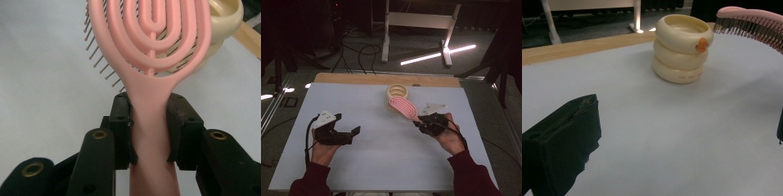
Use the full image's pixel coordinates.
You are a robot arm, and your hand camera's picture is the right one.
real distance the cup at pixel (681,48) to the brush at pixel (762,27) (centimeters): 11.8
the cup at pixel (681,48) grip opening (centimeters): 9.8
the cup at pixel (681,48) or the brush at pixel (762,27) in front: brush
